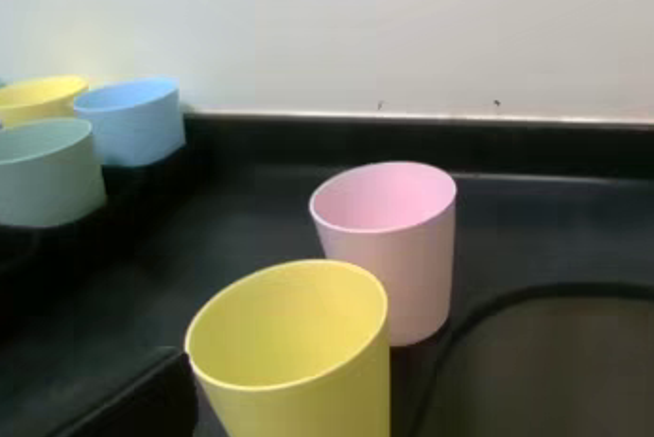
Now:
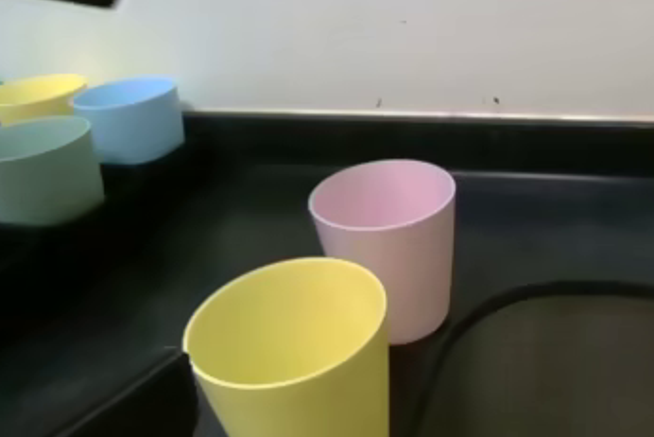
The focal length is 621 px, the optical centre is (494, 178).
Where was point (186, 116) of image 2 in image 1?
[187, 118]
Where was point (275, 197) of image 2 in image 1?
[275, 199]
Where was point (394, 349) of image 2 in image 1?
[395, 350]
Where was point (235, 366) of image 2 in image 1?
[236, 367]
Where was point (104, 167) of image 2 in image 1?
[106, 169]
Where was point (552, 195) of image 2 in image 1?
[553, 197]
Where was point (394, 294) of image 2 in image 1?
[395, 296]
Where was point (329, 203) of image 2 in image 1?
[330, 205]
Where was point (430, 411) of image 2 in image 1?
[431, 412]
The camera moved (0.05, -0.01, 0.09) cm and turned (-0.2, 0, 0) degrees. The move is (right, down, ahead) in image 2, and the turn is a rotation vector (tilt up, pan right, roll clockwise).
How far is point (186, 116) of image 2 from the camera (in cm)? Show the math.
Same point in image 1: (187, 118)
Lens distortion: small
Without the rotation = (187, 118) rotated by (0.2, 0, 0) degrees = (187, 116)
Disparity in x = 187 - 186 = 1 px, too small to triangulate
Estimated depth: about 53.7 cm
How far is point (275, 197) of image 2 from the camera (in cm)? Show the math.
Same point in image 1: (275, 199)
Lens distortion: small
Without the rotation = (275, 199) rotated by (0.2, 0, 0) degrees = (275, 197)
Disparity in x = 275 - 275 = 0 px, too small to triangulate
Estimated depth: about 50.0 cm
